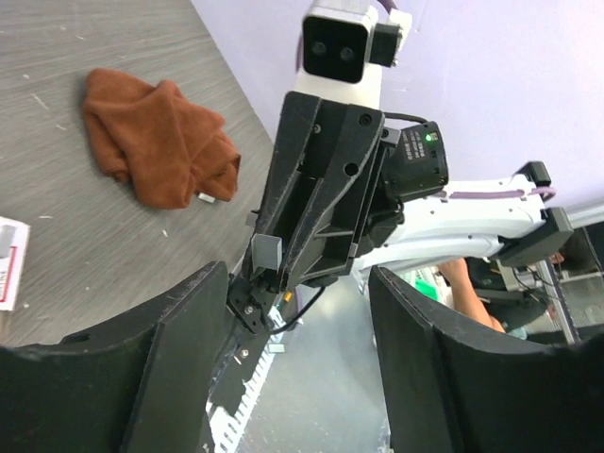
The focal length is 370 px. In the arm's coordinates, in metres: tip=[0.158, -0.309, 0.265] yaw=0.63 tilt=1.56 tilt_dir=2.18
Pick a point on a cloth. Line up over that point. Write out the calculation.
Cloth: pixel (156, 141)
Where the gripper would land: (13, 373)
Offset right in the image ≈ 0.014 m
Offset up in the image ≈ 0.236 m
Image right, in the arm's axes = (cos(yaw), sin(yaw)) = (cos(0.63), sin(0.63)) = (0.808, 0.589)
Image up, in the arm's axes = (-sin(yaw), cos(yaw)) = (-0.589, 0.808)
Move = offset right × image right + offset up × image up = 0.014 × (0.808, 0.589) + 0.236 × (-0.589, 0.808) = (-0.128, 0.199) m
Goal = tip + move = (0.158, -0.309) + (-0.128, 0.199) = (0.030, -0.110) m
Length of the move = √((-0.128)² + 0.199²) = 0.237 m
Lined up to begin with (within 0.02 m)? 0.237 ≥ 0.02, so no
